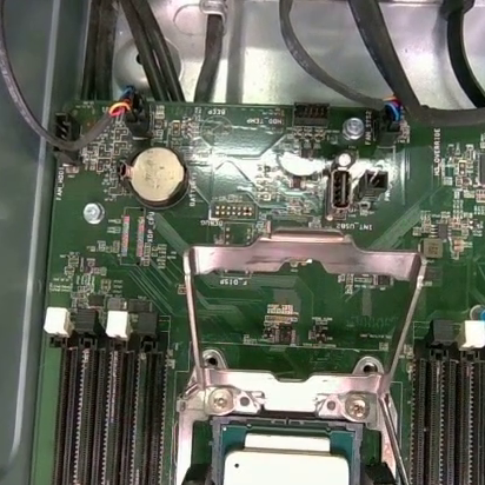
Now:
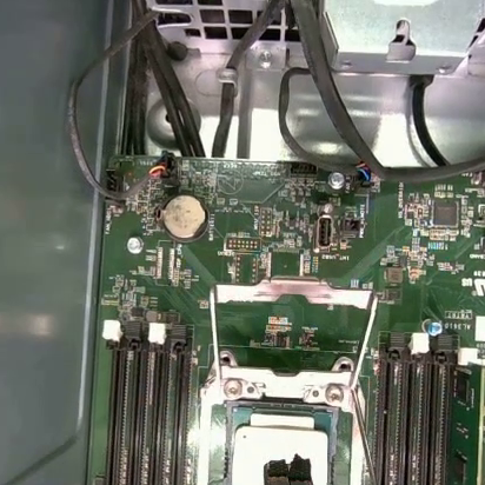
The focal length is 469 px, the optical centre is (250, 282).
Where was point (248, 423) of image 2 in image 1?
[242, 446]
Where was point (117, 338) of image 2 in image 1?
[65, 332]
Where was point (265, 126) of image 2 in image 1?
[261, 69]
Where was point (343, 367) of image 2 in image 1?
[367, 370]
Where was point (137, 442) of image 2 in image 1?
[93, 472]
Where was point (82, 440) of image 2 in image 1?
[21, 471]
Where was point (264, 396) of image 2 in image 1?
[263, 409]
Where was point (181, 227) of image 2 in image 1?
[153, 188]
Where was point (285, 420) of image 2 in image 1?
[291, 442]
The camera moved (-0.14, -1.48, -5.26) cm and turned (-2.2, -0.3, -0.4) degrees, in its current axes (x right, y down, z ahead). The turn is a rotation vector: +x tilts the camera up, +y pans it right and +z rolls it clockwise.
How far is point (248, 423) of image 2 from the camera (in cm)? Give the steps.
In image 1: (242, 446)
Lens distortion: small
Without the rotation = (242, 446) rotated by (2.2, 0.3, 0.4) degrees = (243, 426)
Shift in x = 243 − 248 = -5 px, too small to triangulate
Depth ≈ 21.2 cm
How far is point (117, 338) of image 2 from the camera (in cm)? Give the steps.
In image 1: (65, 332)
Lens distortion: small
Without the rotation = (65, 332) rotated by (2.2, 0.3, 0.4) degrees = (68, 312)
Shift in x = 68 − 117 = -49 px
Pixels from centre = 68 − 250 = -182 px
Depth = (focal length × move right − pixels from centre × move ahead) ÷ shift = (469 × (-0.14) − (-182) × (-5.26)) ÷ (-49) = (-65.66 − 957.32) ÷ (-49) = -1022.98 ÷ (-49) = 20.9 cm
